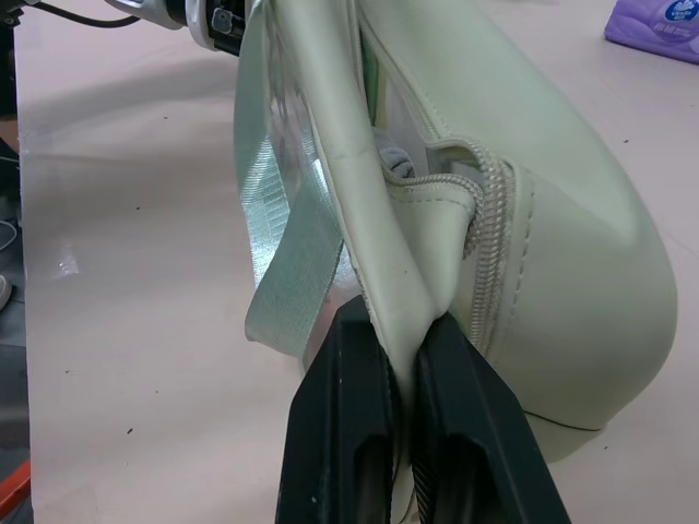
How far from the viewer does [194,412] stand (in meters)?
0.206

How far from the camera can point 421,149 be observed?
0.103 metres

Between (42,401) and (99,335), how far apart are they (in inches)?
1.56

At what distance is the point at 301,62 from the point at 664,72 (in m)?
0.478

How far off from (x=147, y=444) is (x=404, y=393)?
17.5 cm

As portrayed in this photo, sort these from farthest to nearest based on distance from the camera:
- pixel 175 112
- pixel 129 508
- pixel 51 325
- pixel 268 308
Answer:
pixel 175 112 → pixel 51 325 → pixel 129 508 → pixel 268 308

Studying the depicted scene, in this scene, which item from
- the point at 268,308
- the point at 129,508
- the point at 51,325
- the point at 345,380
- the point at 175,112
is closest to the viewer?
the point at 345,380

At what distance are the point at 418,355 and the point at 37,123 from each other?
41.0cm

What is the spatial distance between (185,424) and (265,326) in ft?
0.293

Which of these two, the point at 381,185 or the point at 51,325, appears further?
the point at 51,325

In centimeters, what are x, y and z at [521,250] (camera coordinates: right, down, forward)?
(3.5, -0.2, 8.5)

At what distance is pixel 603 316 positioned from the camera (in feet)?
0.304

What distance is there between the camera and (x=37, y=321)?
23.9cm

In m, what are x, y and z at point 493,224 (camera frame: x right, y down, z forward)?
(0.029, -0.007, 0.083)

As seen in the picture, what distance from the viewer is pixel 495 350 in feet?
0.300

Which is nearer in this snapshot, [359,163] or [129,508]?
[359,163]

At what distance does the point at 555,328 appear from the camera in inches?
3.57

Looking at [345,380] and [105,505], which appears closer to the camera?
[345,380]

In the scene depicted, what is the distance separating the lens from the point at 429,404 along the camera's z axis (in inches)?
2.41

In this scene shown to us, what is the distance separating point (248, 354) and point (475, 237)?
16.8 cm

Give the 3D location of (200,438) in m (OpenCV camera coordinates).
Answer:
(-0.066, 0.082, 0.199)

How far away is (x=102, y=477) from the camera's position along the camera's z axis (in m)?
0.189

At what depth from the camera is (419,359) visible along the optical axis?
6.7 cm
